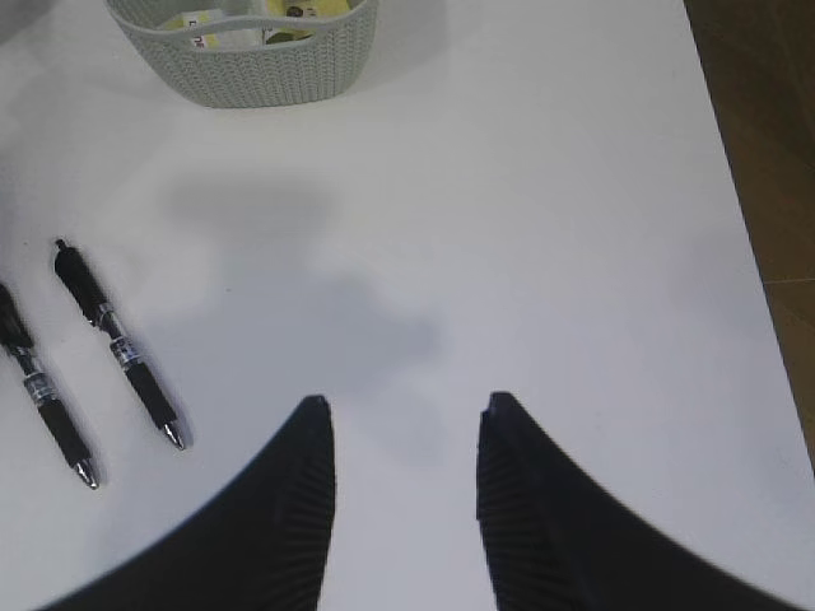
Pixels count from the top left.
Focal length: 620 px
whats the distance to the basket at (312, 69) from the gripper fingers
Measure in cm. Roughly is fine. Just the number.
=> 30
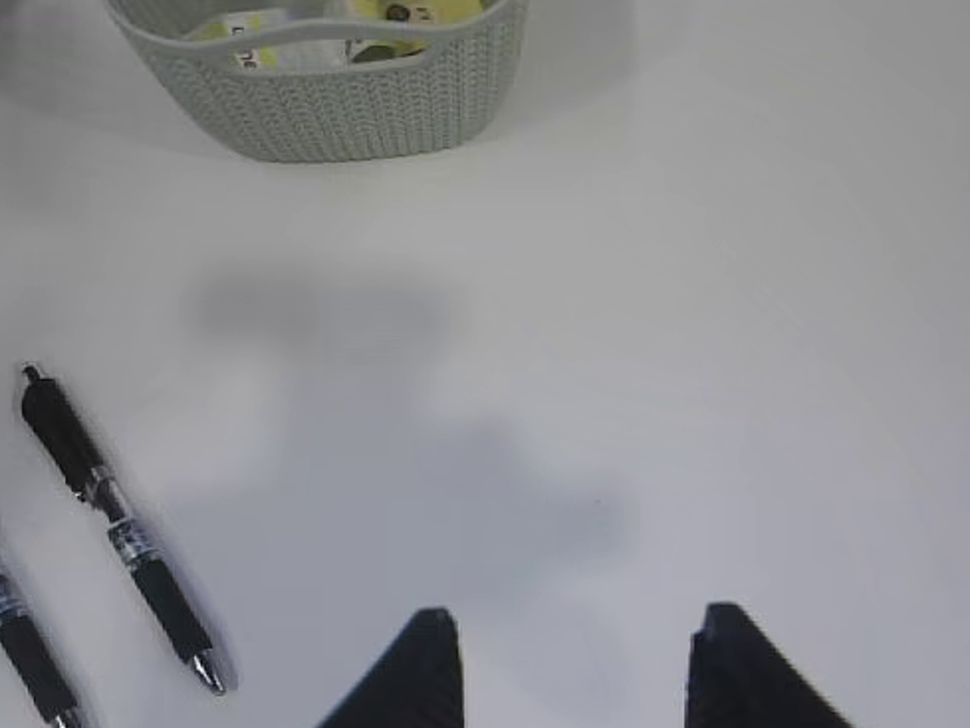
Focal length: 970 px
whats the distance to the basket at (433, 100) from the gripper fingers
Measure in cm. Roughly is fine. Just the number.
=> 30
